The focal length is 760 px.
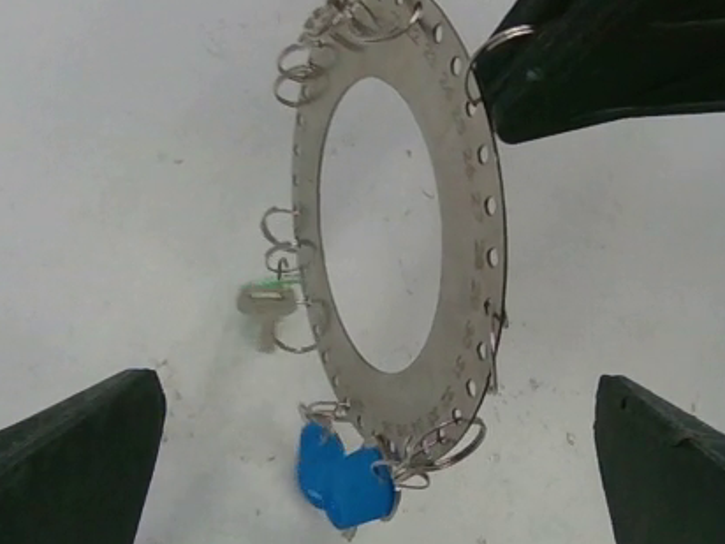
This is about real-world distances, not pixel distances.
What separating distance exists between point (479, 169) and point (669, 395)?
0.307 meters

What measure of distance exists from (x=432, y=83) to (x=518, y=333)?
249mm

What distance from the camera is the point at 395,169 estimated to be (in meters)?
0.438

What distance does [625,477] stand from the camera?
0.124m

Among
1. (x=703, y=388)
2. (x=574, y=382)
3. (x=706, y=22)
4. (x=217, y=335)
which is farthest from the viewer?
(x=703, y=388)

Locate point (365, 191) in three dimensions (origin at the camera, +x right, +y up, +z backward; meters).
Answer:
(0.002, 0.044, -0.424)

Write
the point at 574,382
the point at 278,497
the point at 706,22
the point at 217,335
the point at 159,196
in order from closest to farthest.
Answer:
1. the point at 706,22
2. the point at 278,497
3. the point at 217,335
4. the point at 159,196
5. the point at 574,382

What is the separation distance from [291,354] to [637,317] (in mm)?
214

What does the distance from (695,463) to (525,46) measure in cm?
9.2

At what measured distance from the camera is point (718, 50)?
0.148m

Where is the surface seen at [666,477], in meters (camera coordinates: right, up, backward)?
(0.043, -0.029, -0.104)

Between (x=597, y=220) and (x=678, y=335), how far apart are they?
0.085 m

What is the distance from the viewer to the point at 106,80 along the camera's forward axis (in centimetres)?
40.5

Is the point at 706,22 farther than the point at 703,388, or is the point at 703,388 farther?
the point at 703,388

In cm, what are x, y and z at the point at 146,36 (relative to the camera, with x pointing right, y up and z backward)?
(-11.7, 12.8, -42.7)

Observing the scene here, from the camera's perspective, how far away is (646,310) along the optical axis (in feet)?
1.471

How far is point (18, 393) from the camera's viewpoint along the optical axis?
31.7cm

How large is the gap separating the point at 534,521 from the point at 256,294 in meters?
0.173

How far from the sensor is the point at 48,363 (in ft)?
1.073

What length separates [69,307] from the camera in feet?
1.119

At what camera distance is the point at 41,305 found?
0.338 meters

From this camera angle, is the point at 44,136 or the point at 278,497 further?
the point at 44,136

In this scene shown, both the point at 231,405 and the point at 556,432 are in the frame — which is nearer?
the point at 231,405
